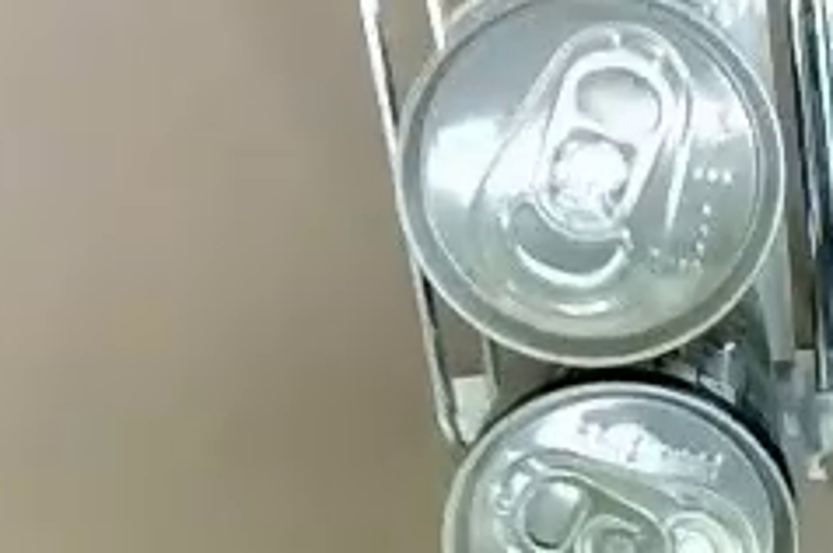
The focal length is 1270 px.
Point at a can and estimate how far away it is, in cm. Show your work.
Location: (589, 134)
Edge pixels: (397, 169), (782, 169)
Size in the image = 782 − 397 = 385 px
Actual size ≈ 5.1 cm
Depth = focal length × actual size ÷ size in the image = 1270 × 5.1 ÷ 385 = 16.8 cm
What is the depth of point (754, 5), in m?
0.26
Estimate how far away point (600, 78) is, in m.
0.16
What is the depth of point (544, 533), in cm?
18.3
